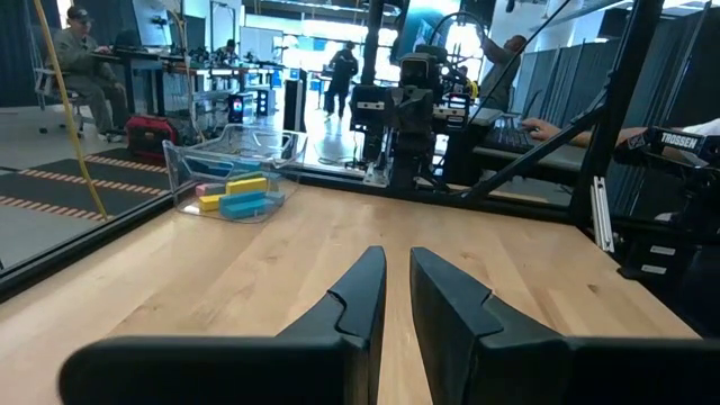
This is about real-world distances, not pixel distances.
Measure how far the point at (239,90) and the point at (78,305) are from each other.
Roughly 441.2 centimetres.

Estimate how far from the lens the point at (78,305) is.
Roughly 34.0 centimetres.

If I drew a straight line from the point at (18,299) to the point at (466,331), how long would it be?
Roughly 44.2 centimetres.

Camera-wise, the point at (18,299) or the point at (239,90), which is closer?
The point at (18,299).

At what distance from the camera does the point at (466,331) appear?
Roughly 6.2 centimetres.

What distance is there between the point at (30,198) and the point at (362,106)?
Roughly 291.6 centimetres.

